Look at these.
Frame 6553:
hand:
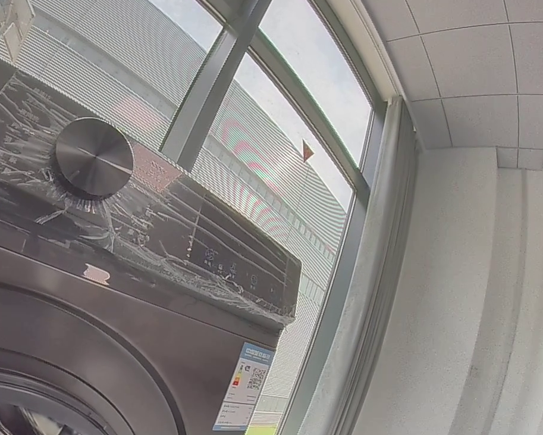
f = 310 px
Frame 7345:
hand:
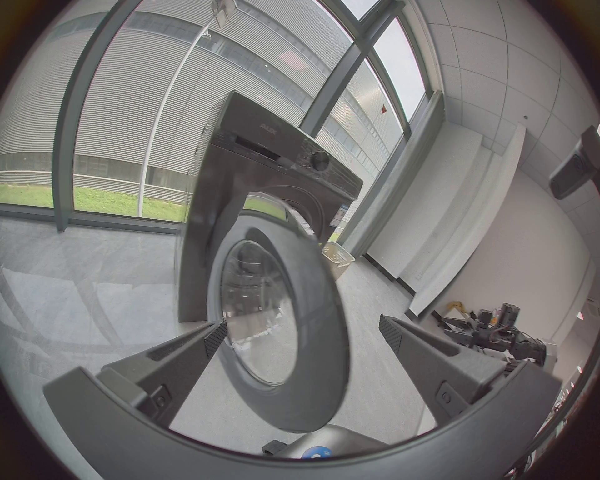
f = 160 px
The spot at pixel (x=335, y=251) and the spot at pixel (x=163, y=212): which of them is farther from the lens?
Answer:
spot at pixel (x=335, y=251)
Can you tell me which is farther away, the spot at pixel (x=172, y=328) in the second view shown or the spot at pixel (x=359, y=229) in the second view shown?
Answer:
spot at pixel (x=359, y=229) in the second view shown
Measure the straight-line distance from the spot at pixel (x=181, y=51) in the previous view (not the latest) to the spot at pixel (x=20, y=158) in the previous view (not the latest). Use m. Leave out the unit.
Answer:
1.27
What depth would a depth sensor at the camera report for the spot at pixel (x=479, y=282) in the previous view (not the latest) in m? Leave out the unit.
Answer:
2.18
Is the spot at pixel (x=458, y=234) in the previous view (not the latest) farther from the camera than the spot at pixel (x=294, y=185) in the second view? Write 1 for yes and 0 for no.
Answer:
1
